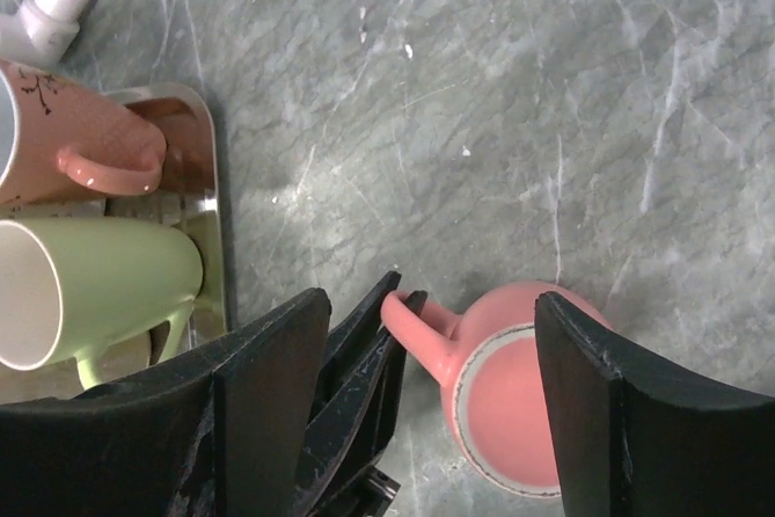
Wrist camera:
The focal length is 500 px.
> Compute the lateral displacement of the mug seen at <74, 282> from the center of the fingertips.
19 cm left, more or less.
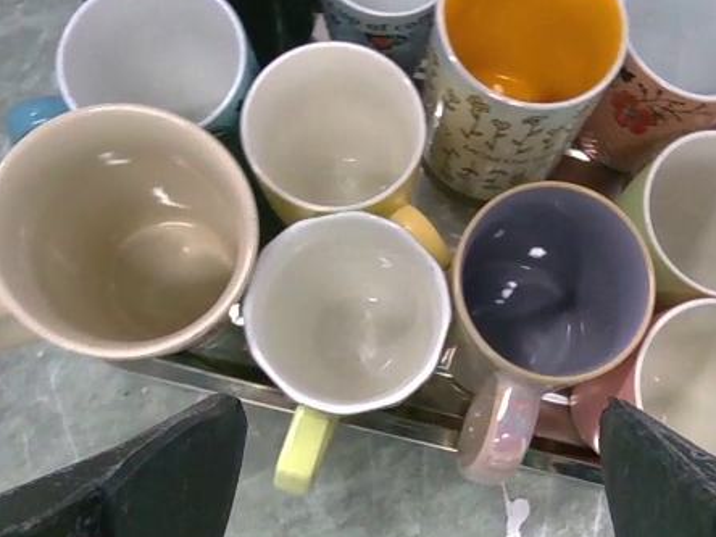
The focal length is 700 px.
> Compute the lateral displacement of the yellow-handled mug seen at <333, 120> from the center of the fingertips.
5 cm left, more or less.
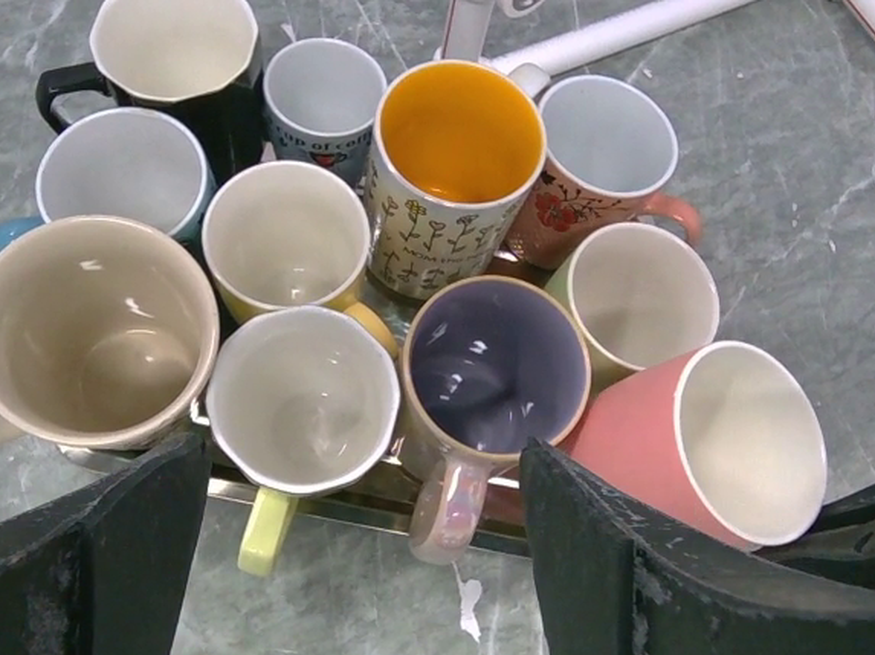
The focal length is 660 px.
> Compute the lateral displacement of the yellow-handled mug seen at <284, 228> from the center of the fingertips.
5 cm left, more or less.
